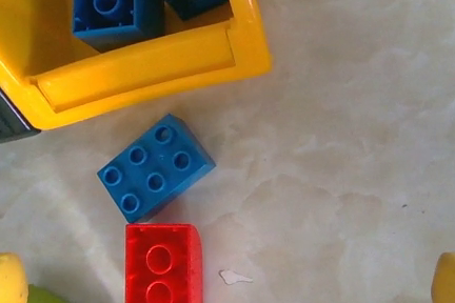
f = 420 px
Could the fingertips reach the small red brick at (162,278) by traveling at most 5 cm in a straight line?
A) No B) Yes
A) No

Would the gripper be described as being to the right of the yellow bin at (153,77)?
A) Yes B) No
A) Yes

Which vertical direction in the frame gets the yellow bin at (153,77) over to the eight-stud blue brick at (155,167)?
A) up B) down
B) down

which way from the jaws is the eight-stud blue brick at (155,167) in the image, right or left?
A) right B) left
B) left

